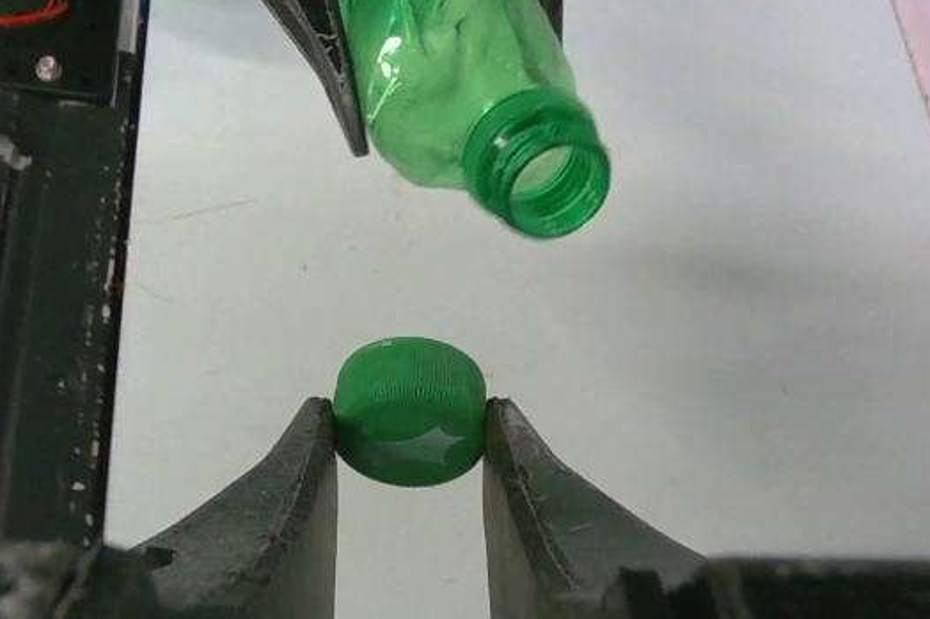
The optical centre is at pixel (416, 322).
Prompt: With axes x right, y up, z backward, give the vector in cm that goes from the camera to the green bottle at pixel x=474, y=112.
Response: (1.3, 4.8, -17.6)

